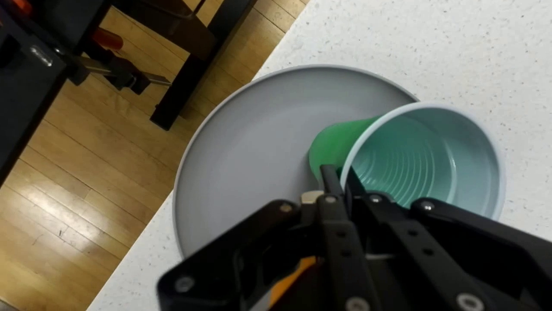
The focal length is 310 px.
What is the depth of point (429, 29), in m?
0.28
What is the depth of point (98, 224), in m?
1.20
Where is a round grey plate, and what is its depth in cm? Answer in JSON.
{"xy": [244, 169], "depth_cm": 29.2}
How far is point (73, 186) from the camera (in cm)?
117.1
